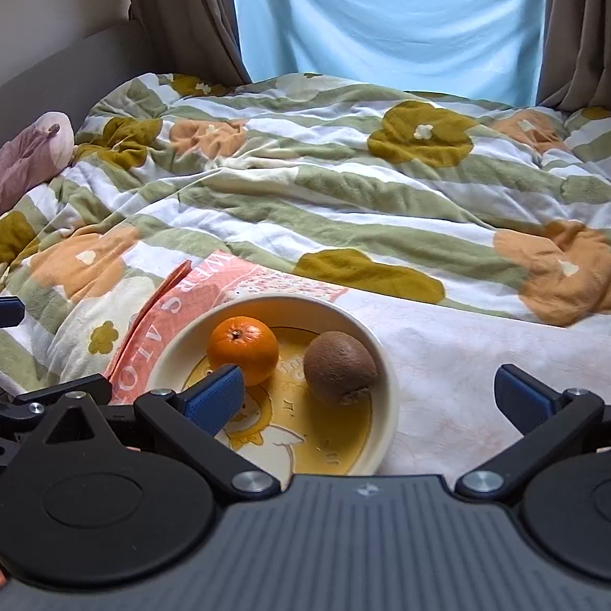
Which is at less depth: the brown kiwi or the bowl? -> brown kiwi
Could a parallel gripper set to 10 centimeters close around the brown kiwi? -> yes
